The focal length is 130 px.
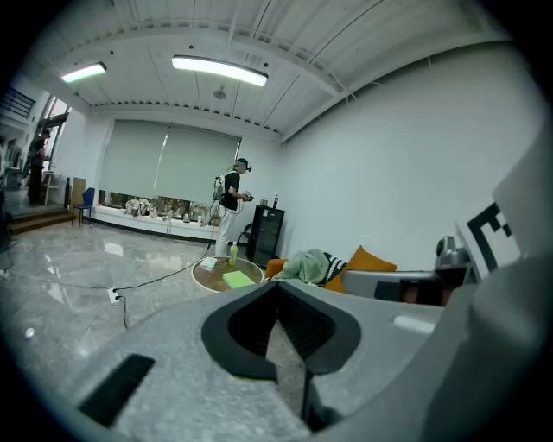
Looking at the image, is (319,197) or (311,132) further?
(311,132)

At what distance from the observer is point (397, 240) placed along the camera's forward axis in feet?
2.566

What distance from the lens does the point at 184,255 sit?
1.904 metres

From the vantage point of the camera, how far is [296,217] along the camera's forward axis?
85.28 inches

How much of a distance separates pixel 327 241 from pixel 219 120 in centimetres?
318.3

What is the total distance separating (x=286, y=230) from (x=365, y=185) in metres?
1.563

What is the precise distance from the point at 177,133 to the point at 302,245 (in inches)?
139.07

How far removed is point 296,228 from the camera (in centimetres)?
211.3

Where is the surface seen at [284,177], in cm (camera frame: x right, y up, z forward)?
(17.8, 91.8, 283.2)

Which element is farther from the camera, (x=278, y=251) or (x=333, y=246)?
(x=278, y=251)

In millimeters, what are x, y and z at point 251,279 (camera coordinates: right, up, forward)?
(-207, -491, 985)

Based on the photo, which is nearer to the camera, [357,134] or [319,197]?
[357,134]

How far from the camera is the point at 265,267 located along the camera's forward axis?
2.133 meters

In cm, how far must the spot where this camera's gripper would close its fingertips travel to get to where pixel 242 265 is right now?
120.4

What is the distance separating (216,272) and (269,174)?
2627mm

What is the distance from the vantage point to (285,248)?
2330mm

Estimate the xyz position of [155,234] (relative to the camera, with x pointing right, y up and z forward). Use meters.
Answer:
(-2.606, -0.343, 2.195)

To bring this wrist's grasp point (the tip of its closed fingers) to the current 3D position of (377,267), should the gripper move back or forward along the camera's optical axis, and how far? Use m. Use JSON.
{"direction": "forward", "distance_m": 0.662}

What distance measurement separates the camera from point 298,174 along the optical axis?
2.323 metres

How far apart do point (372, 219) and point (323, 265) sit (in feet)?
2.132

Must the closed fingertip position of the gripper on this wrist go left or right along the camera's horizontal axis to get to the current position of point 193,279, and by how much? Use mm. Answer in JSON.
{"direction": "left", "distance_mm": 582}

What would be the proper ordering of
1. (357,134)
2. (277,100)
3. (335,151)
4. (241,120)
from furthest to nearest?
1. (241,120)
2. (277,100)
3. (335,151)
4. (357,134)

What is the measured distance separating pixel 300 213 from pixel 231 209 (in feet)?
3.532

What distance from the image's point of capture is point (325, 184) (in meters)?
1.657

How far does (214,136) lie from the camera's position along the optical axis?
260.5 cm

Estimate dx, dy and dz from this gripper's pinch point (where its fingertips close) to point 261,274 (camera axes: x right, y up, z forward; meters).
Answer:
(-0.145, -0.447, 1.004)

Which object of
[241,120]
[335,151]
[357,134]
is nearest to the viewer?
[357,134]
